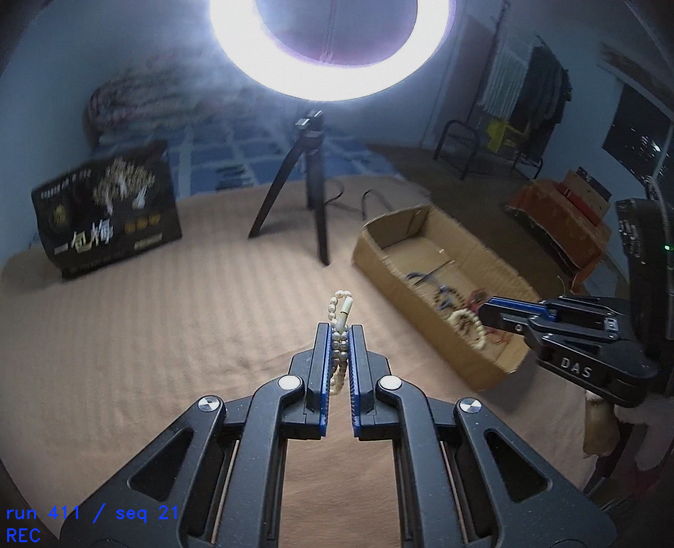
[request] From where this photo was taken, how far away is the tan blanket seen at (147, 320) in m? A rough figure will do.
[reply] 0.24
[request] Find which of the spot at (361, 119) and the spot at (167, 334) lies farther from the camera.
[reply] spot at (361, 119)
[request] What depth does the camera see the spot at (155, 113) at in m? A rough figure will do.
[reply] 0.64
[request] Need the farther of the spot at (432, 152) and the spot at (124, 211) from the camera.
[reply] spot at (432, 152)
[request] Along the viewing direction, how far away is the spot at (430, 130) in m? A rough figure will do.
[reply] 1.85
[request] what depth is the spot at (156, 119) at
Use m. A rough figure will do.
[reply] 0.66
